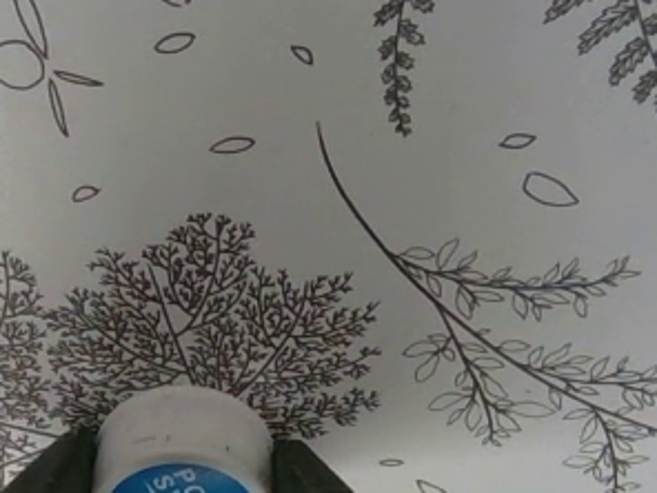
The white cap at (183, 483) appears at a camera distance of 130 mm.
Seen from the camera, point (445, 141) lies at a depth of 121 mm.
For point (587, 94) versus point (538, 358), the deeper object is point (538, 358).
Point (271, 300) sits 131 mm from the camera.
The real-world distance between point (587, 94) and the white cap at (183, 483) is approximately 78 mm.
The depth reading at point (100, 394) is 137 mm.
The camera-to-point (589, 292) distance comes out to 136 mm.
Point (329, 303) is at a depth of 132 mm.
